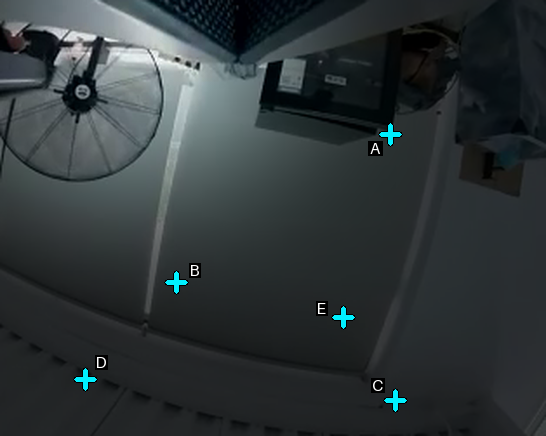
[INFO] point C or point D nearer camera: Point D.
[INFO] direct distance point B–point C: 193 centimetres.
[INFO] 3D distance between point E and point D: 196 centimetres.
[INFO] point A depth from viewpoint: 167 centimetres.
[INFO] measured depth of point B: 178 centimetres.
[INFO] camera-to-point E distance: 187 centimetres.
